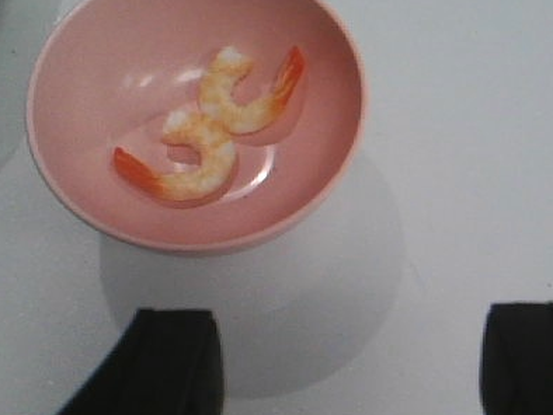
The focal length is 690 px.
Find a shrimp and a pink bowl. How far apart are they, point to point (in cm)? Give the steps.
Shrimp: at (244, 118), depth ≈ 32.3 cm
Pink bowl: at (122, 62), depth ≈ 31.2 cm
Difference across the image ≈ 5.9 cm
Depth difference = 32.3 - 31.2 = 1.1 cm
Total distance = √(difference across the image² + depth difference²) = √(5.9² + 1.1²) = 6.0 cm
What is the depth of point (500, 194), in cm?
33.2
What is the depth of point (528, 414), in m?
0.088
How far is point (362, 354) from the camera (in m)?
0.298
